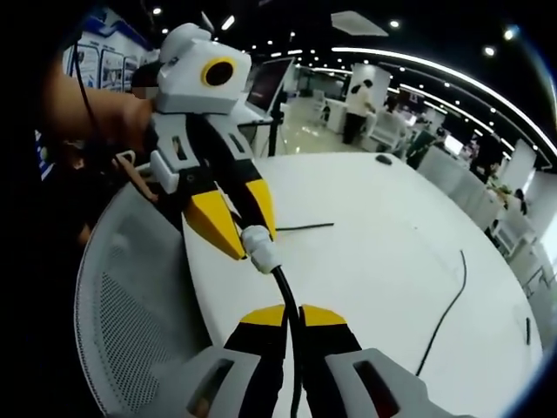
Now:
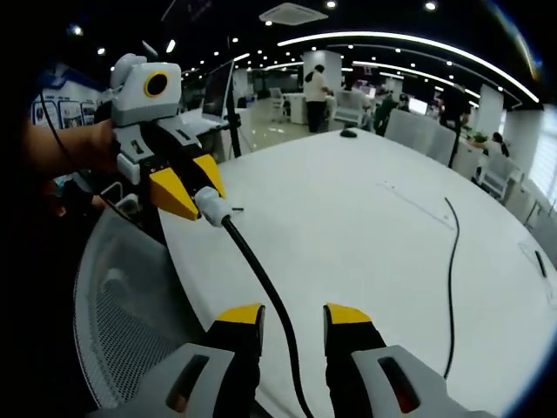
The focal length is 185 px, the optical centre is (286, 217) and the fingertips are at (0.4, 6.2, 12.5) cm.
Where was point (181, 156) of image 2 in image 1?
[232, 175]
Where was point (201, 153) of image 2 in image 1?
[256, 176]
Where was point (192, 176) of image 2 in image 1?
[241, 202]
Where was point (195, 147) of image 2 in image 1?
[249, 164]
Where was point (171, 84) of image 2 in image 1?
[236, 78]
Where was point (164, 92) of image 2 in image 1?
[225, 85]
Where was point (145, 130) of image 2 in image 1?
[192, 125]
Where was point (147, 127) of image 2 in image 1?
[195, 122]
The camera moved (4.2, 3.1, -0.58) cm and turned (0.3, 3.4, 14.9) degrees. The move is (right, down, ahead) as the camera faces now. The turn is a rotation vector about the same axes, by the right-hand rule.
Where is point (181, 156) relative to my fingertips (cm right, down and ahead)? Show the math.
In image 1: (232, 175)
Lens distortion: too large to triangulate
Depth by eye ≈ 14.2 cm
Right of the camera ≈ -9.5 cm
Down from the camera ≈ -5.5 cm
Offset = (right, down, depth) - fingertips = (-9.5, -5.5, 14.2) - (0.4, 6.2, 12.5) = (-9.9, -11.7, 1.7) cm
Between the fingers? no
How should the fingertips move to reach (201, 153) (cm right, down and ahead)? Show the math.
In image 1: (256, 176)
Lens distortion: too large to triangulate
Depth by eye ≈ 15.0 cm
Right of the camera ≈ -7.8 cm
Down from the camera ≈ -5.8 cm
Offset = (right, down, depth) - fingertips = (-7.8, -5.8, 15.0) - (0.4, 6.2, 12.5) = (-8.2, -12.0, 2.5) cm
Between the fingers? no
